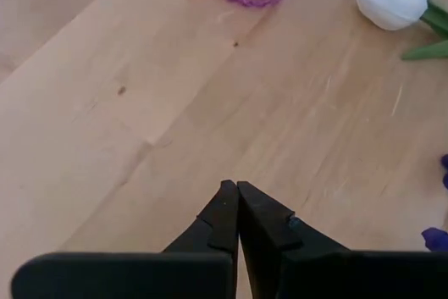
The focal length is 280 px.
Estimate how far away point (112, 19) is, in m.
0.179
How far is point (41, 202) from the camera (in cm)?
15.0
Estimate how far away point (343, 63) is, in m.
0.200
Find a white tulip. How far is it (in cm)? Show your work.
Location: (394, 10)
Edges: (362, 12), (424, 12)
Apparent span = 424 - 362 = 62 px
Actual span ≈ 4.3 cm
Depth = focal length · actual span / apparent span = 280 · 4.3 / 62 = 19.4 cm
